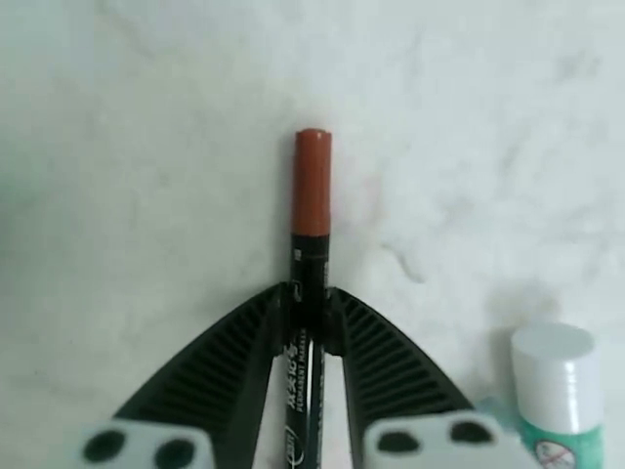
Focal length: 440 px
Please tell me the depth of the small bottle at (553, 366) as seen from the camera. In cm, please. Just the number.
12.6
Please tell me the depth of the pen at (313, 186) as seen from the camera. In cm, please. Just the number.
12.4
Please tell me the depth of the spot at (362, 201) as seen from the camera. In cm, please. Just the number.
12.9
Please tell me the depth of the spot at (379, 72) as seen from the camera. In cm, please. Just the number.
11.9
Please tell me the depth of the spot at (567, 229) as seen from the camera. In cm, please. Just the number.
13.2
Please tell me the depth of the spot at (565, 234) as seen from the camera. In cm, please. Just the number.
13.2
